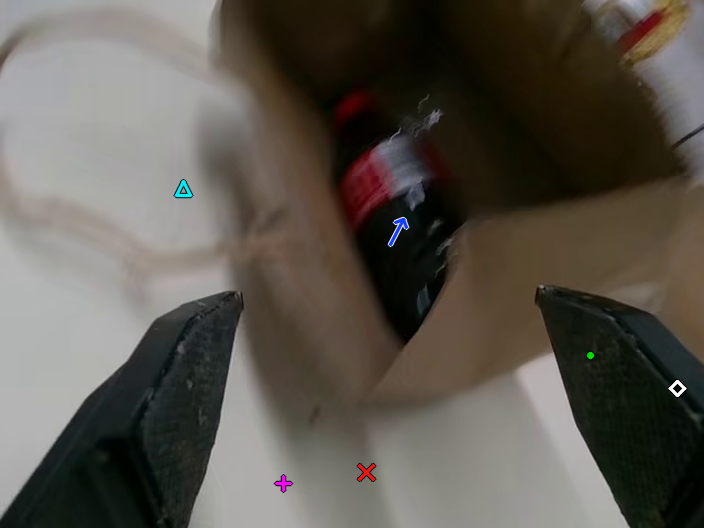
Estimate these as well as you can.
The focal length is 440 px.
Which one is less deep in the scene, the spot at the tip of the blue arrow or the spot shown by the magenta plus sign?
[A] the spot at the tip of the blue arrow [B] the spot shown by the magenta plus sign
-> B
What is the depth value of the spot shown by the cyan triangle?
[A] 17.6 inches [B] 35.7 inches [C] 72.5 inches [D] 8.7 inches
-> D
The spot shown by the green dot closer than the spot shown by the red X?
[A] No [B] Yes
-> B
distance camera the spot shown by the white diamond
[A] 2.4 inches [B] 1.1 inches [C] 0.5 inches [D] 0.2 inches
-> A
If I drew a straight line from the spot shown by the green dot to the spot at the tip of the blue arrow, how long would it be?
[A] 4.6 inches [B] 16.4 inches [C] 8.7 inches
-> A
